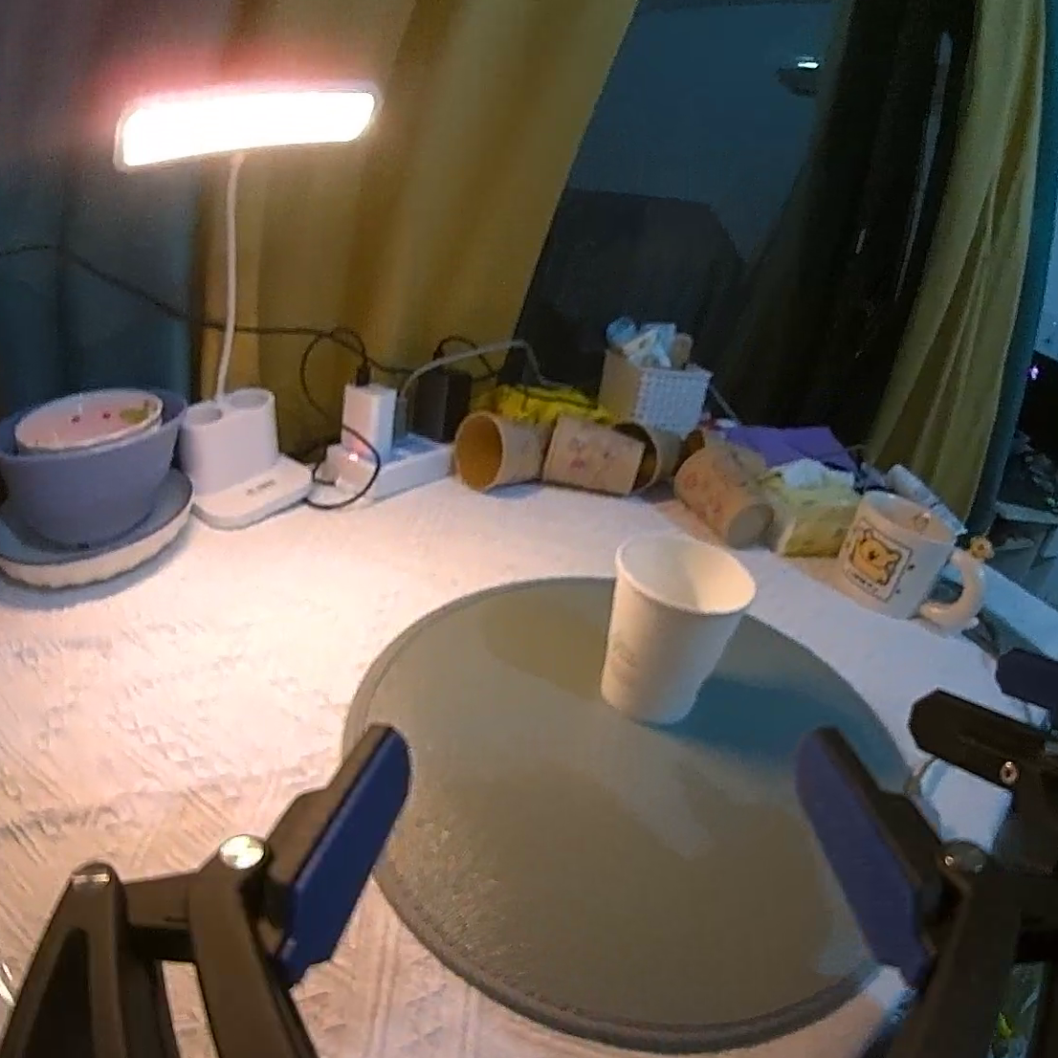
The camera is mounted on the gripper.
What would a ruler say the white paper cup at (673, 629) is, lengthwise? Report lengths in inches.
4.0 in
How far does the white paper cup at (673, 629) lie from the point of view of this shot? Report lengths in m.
0.266 m
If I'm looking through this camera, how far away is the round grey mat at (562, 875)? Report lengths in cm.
21.5 cm
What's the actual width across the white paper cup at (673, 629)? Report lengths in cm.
5.9 cm
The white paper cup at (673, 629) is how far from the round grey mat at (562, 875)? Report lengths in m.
0.119 m
